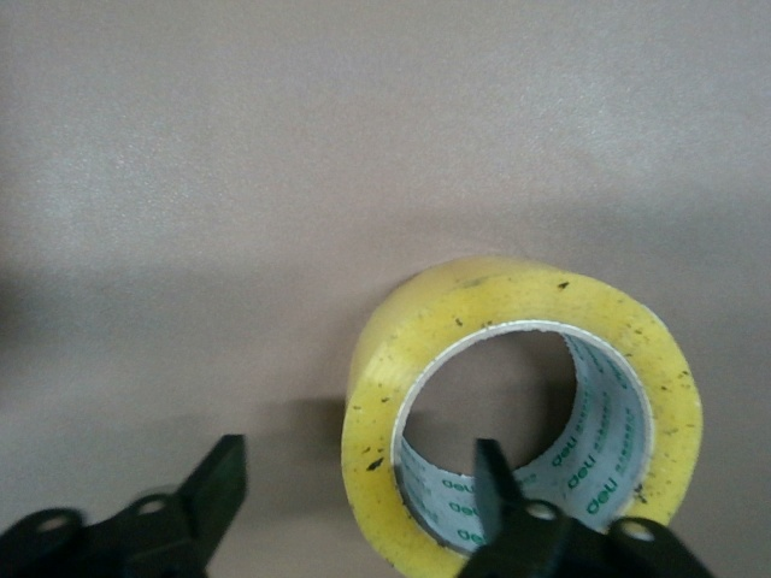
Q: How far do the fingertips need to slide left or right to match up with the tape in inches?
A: 3.5 inches right, approximately.
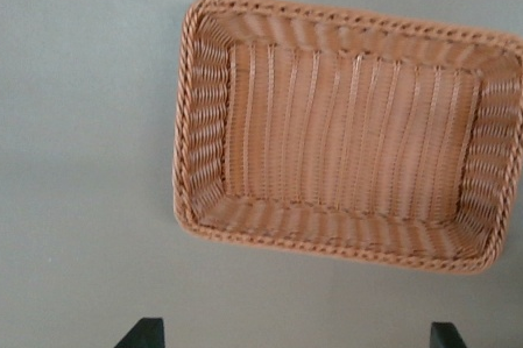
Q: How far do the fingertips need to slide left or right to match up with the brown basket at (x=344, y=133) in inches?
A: 1.2 inches right, approximately.
